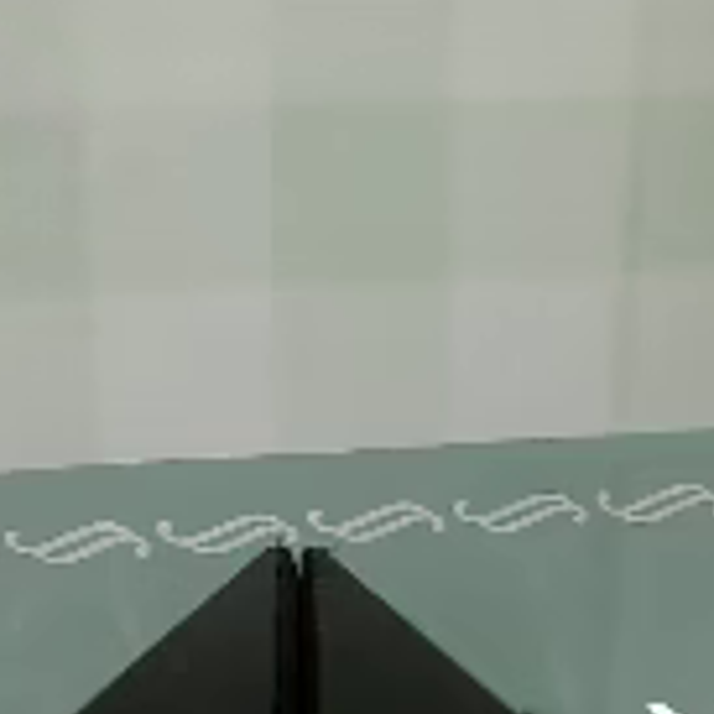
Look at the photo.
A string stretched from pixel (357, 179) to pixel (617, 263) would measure 65 mm.
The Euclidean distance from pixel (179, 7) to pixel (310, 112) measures 35 mm.
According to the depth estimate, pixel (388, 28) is 271 mm from the camera.
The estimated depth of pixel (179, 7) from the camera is 263 mm.
